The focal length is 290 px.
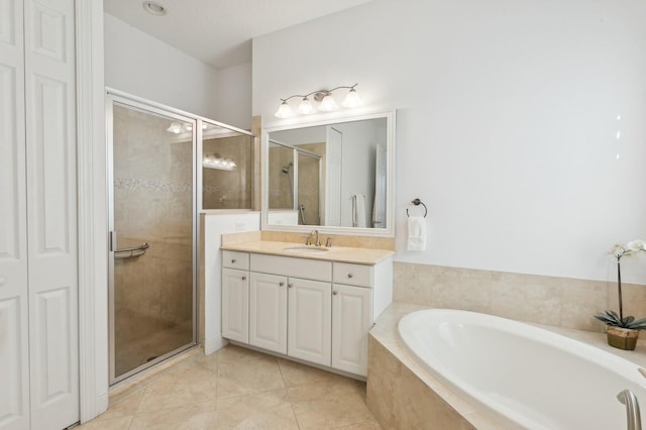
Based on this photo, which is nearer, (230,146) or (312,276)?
(312,276)

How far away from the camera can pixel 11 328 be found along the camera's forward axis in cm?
142

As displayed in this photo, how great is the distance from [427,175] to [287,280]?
132cm

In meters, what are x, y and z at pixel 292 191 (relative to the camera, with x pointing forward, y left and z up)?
(2.78, 0.29, 0.23)

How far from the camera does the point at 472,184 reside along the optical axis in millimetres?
2078

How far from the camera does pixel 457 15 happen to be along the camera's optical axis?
2.10 metres

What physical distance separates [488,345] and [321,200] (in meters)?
1.61

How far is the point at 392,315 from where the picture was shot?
2043 millimetres

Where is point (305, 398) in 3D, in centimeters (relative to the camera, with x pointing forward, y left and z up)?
(190, 11, -119)

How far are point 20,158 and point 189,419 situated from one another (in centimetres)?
164

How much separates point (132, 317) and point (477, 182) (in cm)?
262

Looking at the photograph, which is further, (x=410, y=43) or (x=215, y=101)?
(x=215, y=101)

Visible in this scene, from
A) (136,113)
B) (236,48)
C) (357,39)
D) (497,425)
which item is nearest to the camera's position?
(497,425)

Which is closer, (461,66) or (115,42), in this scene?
(461,66)

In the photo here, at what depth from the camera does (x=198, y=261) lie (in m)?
2.46

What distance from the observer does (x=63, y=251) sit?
5.22 feet

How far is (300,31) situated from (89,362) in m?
2.94

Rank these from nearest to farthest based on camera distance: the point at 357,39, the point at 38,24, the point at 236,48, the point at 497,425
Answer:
the point at 497,425
the point at 38,24
the point at 357,39
the point at 236,48

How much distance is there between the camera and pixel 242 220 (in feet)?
8.93

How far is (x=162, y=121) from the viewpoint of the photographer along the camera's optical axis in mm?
2209

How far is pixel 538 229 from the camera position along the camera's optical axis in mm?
1914

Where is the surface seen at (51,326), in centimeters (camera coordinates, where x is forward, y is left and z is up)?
(155, 143, -59)

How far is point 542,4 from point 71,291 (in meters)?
3.32
